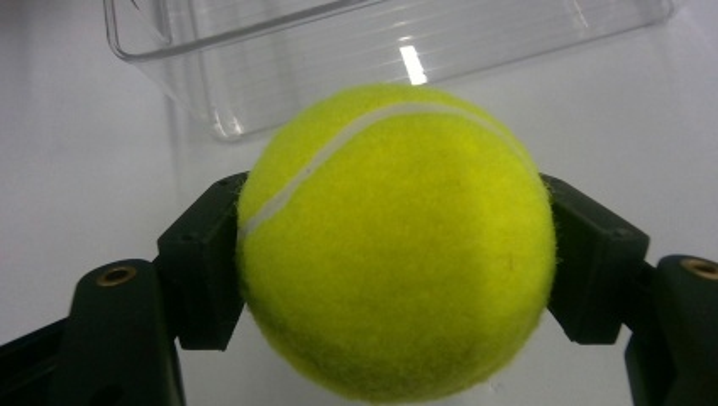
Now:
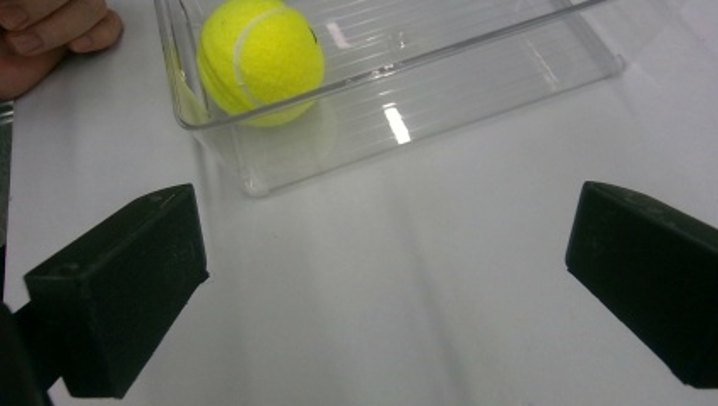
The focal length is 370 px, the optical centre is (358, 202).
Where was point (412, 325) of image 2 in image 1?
hidden
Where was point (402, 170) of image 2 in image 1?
hidden
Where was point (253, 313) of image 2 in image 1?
hidden
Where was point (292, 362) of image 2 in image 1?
hidden
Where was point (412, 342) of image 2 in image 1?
hidden
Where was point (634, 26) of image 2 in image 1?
out of view
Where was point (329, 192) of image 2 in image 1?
hidden
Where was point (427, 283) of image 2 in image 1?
hidden
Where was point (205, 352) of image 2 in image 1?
hidden
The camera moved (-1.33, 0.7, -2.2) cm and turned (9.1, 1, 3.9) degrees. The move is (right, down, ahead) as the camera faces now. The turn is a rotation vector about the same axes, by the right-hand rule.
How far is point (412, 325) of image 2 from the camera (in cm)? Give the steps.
In image 1: hidden, so can't triangulate
Depth ≈ 18.7 cm
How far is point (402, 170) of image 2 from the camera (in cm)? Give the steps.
In image 1: hidden, so can't triangulate
Depth ≈ 22.0 cm
